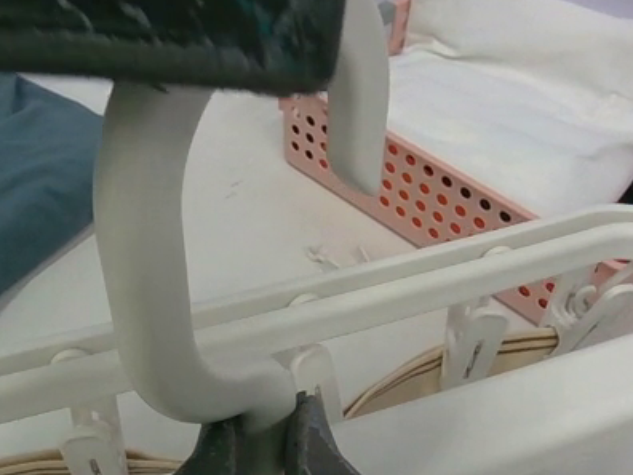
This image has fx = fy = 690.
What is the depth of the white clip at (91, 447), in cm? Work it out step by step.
Real size ≈ 1.8 cm
Endpoints: (61, 452), (123, 442)
Size in the image = √((123 − 61)² + (452 − 442)²) = 63 px
Depth = focal length × real size ÷ size in the image = 690 × 1.8 ÷ 63 = 19.7 cm
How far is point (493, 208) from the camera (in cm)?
42.9
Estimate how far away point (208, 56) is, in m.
0.066
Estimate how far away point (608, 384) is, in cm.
18.2
